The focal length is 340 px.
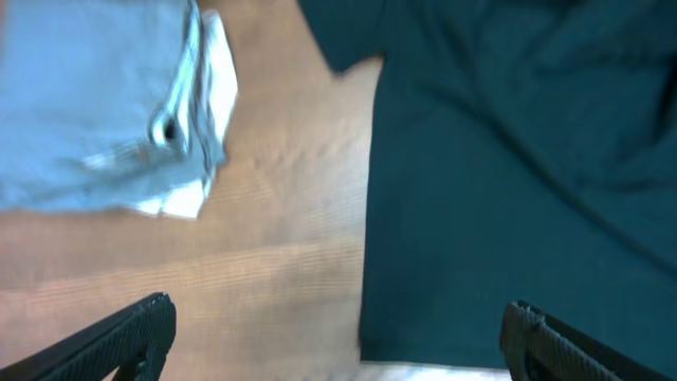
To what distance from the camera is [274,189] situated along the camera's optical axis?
18.03 inches

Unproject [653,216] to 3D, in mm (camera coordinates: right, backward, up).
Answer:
(360, -390, -28)

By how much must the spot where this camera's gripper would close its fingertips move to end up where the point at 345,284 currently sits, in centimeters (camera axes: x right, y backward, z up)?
(0.8, -33.3, -8.1)

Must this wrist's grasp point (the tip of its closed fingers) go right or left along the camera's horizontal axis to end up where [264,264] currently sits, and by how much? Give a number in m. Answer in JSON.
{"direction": "left", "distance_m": 0.096}

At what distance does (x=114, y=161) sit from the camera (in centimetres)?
37.7

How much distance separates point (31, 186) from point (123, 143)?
0.444ft

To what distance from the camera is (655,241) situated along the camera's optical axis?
0.386 metres

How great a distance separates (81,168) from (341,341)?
36.1 cm

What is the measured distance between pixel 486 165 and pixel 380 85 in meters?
0.171

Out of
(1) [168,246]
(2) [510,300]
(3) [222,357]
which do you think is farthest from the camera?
(1) [168,246]

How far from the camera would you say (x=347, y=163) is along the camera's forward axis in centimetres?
45.0

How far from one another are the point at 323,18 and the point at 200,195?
11.75 inches

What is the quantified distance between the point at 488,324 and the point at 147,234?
456mm

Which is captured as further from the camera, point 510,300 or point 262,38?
point 262,38

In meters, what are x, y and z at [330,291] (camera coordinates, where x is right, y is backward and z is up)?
(-0.012, -0.429, -0.125)

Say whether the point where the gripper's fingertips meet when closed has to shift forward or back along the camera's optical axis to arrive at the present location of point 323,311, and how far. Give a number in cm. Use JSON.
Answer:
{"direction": "forward", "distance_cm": 33.2}

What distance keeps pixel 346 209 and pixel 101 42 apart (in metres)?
0.357

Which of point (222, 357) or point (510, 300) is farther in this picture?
point (222, 357)

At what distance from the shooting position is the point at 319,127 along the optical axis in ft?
1.517

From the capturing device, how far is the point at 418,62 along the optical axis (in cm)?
45.2

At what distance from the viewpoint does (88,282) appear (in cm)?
47.6

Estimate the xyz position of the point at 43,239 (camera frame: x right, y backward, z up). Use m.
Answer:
(-0.431, -0.495, -0.070)

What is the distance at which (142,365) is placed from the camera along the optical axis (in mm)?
83

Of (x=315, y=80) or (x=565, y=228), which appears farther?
(x=315, y=80)

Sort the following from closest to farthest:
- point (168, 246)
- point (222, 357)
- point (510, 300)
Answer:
point (510, 300)
point (222, 357)
point (168, 246)

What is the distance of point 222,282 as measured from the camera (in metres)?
0.450

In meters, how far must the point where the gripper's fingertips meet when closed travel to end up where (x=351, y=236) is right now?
0.341
